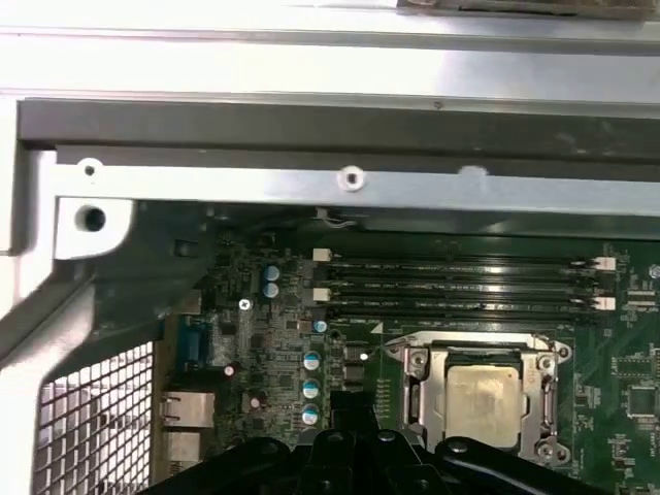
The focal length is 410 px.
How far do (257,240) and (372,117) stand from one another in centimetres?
15.7

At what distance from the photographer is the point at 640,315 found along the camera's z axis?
0.225 metres

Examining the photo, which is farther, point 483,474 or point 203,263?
point 203,263

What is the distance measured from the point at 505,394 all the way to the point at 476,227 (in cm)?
9.0

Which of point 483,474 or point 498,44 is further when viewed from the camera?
point 498,44

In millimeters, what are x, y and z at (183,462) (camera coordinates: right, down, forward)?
(-71, 103, 198)

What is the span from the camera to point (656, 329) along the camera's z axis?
0.736 ft

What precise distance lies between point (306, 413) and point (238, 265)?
86mm

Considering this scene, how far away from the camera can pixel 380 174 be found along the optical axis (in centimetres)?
7.8

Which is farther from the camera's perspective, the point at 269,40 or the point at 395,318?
the point at 269,40

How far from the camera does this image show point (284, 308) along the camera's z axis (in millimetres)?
224

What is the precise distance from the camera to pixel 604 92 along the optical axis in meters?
0.252

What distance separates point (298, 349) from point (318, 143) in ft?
0.540

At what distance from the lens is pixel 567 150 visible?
0.077 meters

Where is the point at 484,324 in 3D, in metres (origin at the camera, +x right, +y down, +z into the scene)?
(0.086, 0.039, 0.223)

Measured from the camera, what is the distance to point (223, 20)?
0.254 metres

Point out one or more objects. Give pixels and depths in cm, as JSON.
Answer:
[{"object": "case wall", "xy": [351, 134], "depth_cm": 7.6}, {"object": "cpu cover", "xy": [432, 398], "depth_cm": 21.6}]

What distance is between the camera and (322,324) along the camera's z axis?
215mm
